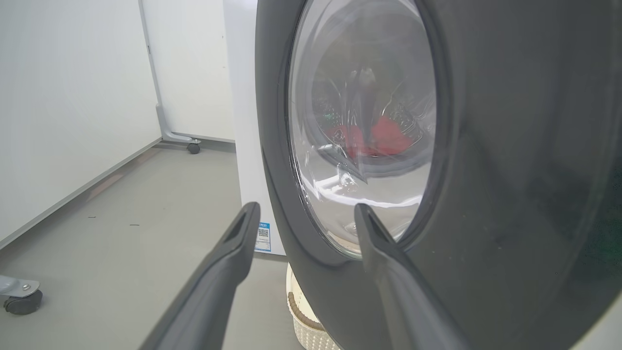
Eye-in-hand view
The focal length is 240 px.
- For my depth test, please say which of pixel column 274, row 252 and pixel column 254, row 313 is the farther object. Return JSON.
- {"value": "pixel column 274, row 252"}
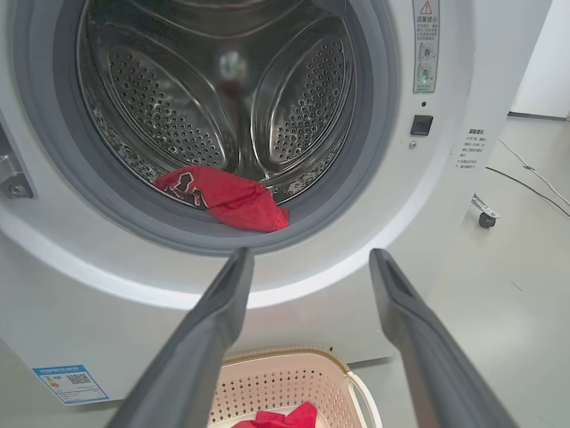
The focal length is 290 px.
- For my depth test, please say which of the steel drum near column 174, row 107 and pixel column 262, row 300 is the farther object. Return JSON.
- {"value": "steel drum near column 174, row 107"}
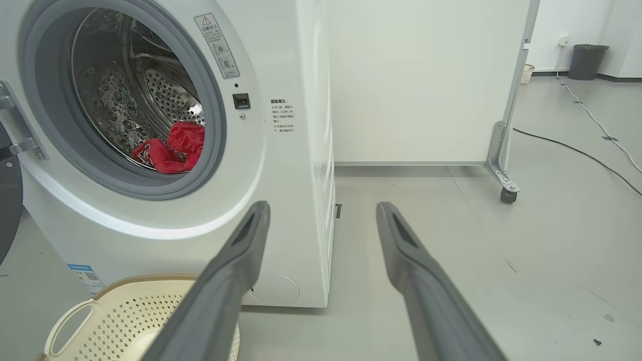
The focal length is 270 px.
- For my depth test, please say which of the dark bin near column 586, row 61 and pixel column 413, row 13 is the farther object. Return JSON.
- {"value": "dark bin near column 586, row 61"}
